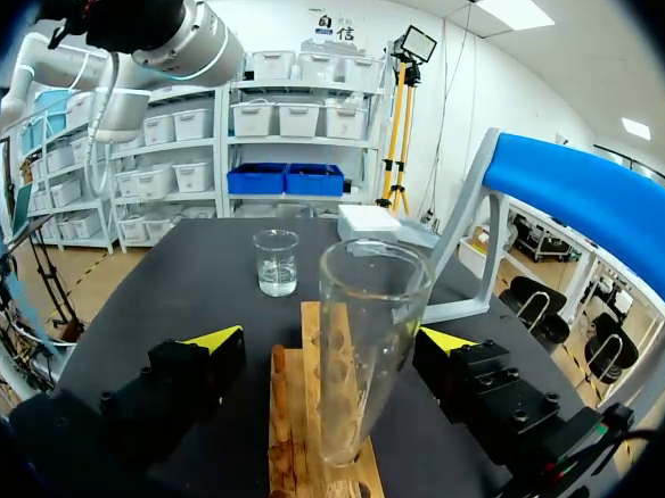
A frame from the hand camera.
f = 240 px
Question: Find the depth of point 510,320. In m, please.
Answer: 0.31 meters

Question: hey which is further back, point 310,92 or point 306,325
Answer: point 310,92

Question: Find the difference in distance from the camera, point 325,147 versus point 325,84. In m, please.
Answer: 0.70 meters

Question: 0.1 meters — is point 520,333 closer than that to the camera?
Answer: no

Question: Kindly provide the distance between point 417,176 and point 325,147. In m, please.
Answer: 1.00 meters

Question: What's the camera depth reading for point 417,176 in m?
Answer: 2.31 meters

Question: How far is point 325,84 located from point 310,92 in m?
Answer: 0.35 meters

